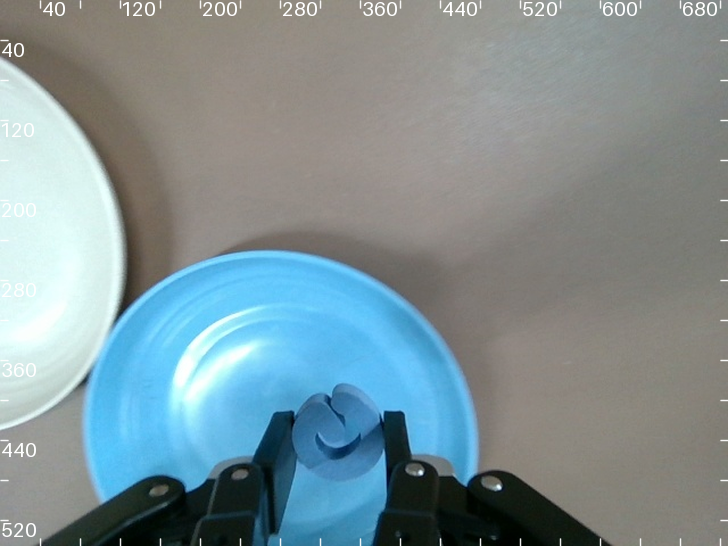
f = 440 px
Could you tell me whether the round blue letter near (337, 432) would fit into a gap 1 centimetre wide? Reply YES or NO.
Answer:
NO.
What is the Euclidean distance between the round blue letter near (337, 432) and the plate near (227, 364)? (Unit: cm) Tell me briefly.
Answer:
approx 11.8 centimetres
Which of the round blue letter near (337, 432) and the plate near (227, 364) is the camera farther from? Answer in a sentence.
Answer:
The plate sits farther back.
